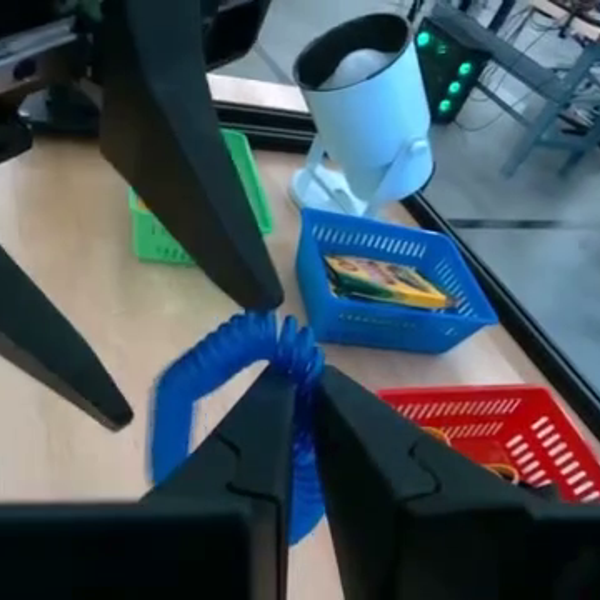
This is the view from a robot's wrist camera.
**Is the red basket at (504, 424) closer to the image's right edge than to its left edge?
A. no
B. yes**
B. yes

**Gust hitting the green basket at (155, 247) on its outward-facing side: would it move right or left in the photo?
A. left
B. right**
B. right

